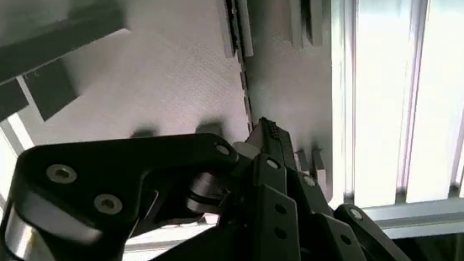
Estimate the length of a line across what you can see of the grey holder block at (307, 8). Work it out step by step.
Real size ~ 1.5 cm
Edges: (290, 10), (321, 8)
Size in pixels = sqrt((321 - 290)**2 + (10 - 8)**2) = 31 px
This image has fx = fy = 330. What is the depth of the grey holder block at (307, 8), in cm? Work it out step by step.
Depth = focal length * real size / size in pixels = 330 * 1.5 / 31 = 16.0 cm
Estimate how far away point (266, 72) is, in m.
0.202
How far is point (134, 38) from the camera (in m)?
0.193
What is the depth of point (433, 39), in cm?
19.4
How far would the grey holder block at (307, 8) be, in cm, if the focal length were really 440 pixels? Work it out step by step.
Depth = focal length * real size / size in pixels = 440 * 1.5 / 31 = 21.3 cm
